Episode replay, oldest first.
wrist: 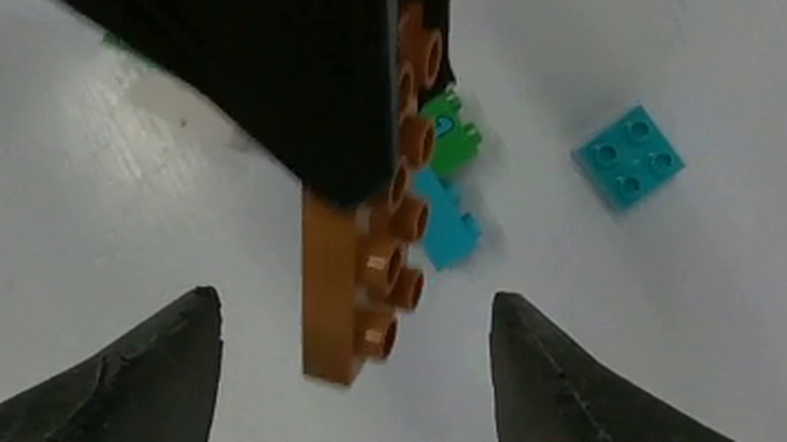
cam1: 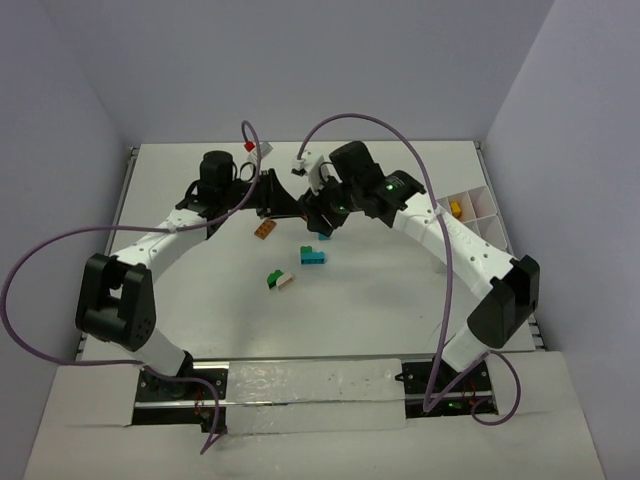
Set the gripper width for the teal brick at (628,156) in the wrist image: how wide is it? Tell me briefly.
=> My estimate is 3.5 cm.
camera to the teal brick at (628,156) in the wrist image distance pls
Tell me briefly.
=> Its depth is about 34.7 cm.
